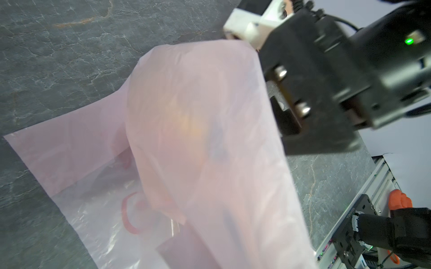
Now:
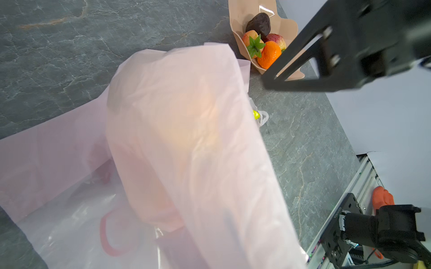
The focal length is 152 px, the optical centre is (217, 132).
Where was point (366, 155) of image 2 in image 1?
[382, 156]
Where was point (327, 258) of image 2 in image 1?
[339, 258]
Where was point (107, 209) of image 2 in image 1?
[127, 191]
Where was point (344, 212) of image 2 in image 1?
[358, 213]
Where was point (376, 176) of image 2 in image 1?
[393, 179]
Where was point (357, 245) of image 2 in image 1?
[371, 247]
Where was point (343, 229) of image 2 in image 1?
[356, 230]
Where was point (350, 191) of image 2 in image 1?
[364, 193]
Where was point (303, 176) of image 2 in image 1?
[314, 174]
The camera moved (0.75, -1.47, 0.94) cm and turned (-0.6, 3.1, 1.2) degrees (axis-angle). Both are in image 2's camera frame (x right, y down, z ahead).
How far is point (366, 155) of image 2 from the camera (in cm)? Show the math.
Same point in image 1: (382, 156)
Lens distortion: small
Corrected for the turn = (382, 156) rotated by (0.6, -3.1, -1.2) degrees = (365, 150)
Disparity in y = 150 − 155 = -5 px, too small to triangulate
Depth by eye ≈ 56.9 cm
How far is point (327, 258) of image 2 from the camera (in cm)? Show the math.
Same point in image 1: (339, 258)
Lens distortion: small, but non-square pixels can throw off triangulation
Depth by eye ≈ 34.3 cm
